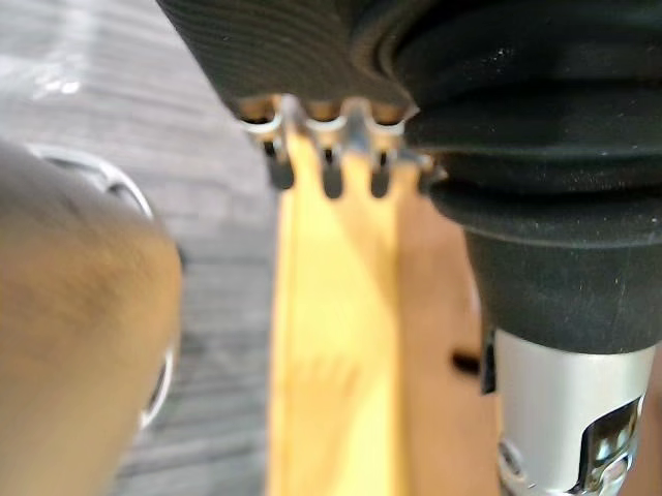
Tell me the distance from the viewpoint to the point at 371,330.
A) 0.78 metres
B) 0.41 metres
C) 0.21 metres
D) 0.11 metres
Answer:
B) 0.41 metres
What's the camera's distance to the point at 222,246?
A) 0.97 metres
B) 0.53 metres
C) 1.79 metres
Answer:
B) 0.53 metres
If I'm looking through this camera, how far away is the point at 241,212?
A) 0.29 metres
B) 0.55 metres
Answer:
B) 0.55 metres
Work out how far the point at 16,344 is from the camera's viewpoint.
A) 0.04 metres
B) 0.19 metres
C) 0.09 metres
Answer:
C) 0.09 metres
